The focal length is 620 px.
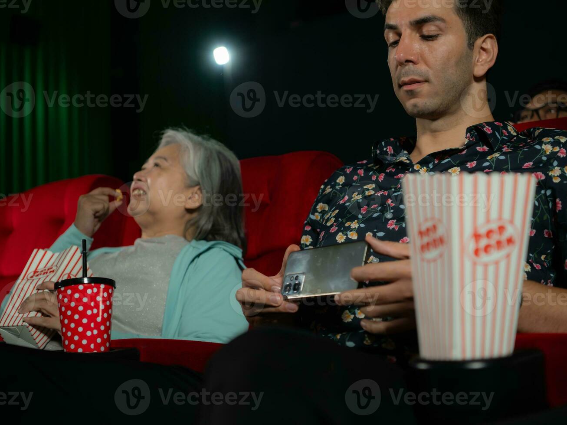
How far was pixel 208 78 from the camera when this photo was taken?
2.58m

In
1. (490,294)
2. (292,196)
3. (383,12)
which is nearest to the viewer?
(490,294)

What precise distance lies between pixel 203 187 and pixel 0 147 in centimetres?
156

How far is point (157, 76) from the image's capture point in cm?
279

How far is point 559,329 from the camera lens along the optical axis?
88 centimetres

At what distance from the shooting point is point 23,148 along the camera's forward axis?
2975 millimetres

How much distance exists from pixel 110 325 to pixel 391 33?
30.6 inches

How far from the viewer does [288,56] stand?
2305 mm

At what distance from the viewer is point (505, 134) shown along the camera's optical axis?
1.17 m

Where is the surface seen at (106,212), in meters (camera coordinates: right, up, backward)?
(-0.56, 0.00, -1.96)

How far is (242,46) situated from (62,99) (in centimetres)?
105

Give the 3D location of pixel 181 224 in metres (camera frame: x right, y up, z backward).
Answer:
(-0.31, -0.04, -1.87)

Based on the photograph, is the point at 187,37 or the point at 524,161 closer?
the point at 524,161

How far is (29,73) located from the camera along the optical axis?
3.01m

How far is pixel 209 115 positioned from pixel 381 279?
1931 mm

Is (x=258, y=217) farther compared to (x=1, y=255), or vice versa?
(x=1, y=255)

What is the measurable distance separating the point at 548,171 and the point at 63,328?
33.5 inches

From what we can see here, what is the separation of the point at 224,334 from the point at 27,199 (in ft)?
3.90

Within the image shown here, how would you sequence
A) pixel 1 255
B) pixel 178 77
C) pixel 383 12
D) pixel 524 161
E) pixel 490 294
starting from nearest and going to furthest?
pixel 490 294 < pixel 524 161 < pixel 383 12 < pixel 1 255 < pixel 178 77

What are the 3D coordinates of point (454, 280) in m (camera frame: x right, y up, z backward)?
(0.15, -0.06, -0.54)

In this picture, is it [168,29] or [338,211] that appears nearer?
[338,211]

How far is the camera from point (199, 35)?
2624 mm

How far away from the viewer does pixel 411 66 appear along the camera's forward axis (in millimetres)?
1187
